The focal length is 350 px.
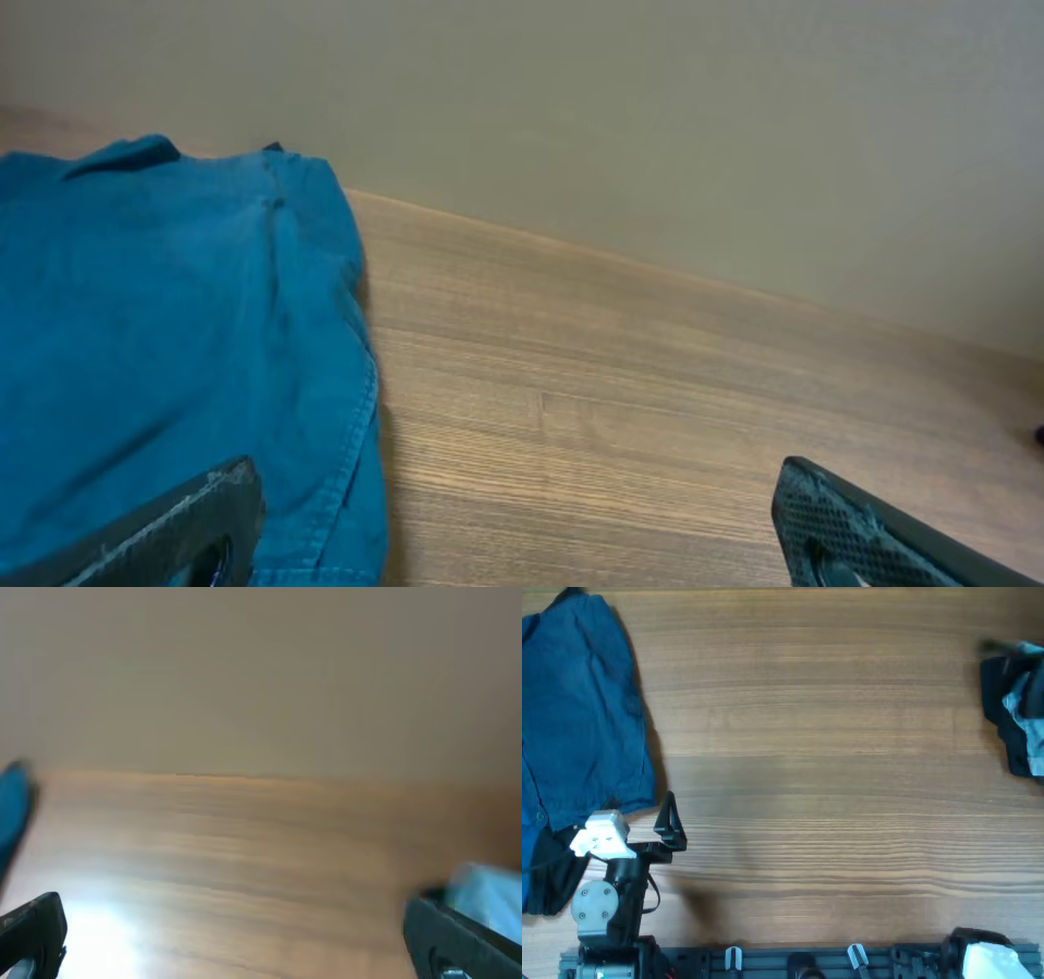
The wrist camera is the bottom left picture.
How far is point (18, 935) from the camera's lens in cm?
7.1

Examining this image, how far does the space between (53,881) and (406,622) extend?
0.651 m

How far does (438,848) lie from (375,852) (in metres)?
0.090

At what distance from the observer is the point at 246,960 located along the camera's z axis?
0.461 metres

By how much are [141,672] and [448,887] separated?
0.518 metres

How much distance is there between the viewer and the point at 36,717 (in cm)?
65.1

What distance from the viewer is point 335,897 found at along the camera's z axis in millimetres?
504

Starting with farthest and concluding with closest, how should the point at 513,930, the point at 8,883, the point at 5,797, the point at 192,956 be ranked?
the point at 5,797 > the point at 8,883 > the point at 192,956 > the point at 513,930

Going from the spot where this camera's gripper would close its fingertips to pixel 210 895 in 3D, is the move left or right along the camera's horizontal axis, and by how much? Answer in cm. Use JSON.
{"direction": "left", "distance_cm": 7.1}

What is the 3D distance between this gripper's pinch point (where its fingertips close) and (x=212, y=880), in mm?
471

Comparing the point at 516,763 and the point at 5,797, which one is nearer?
the point at 516,763

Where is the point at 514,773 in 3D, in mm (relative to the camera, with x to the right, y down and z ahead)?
(393, -14, 564)

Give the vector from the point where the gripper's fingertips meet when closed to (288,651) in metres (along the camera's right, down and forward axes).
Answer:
(0.041, -0.207, 0.370)

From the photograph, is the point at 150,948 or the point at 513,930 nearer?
the point at 513,930

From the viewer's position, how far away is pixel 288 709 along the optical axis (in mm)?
540

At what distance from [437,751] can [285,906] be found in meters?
0.331

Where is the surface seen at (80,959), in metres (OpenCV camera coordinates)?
(-0.258, 0.252, 0.486)

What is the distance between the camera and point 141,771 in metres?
0.726

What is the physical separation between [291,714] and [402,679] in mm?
162

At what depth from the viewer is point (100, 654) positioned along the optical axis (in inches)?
20.28

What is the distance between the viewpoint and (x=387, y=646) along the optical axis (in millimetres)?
438

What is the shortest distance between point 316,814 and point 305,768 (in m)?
0.089

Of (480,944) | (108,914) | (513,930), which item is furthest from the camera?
(108,914)

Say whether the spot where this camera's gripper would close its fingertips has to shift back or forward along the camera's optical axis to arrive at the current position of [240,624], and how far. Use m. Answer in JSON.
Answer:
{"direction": "forward", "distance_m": 0.352}

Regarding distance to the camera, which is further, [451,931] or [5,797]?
[5,797]

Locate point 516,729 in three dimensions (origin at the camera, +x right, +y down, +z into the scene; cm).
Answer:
(35.1, -7.4, 50.0)

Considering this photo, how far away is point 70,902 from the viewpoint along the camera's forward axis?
549 millimetres
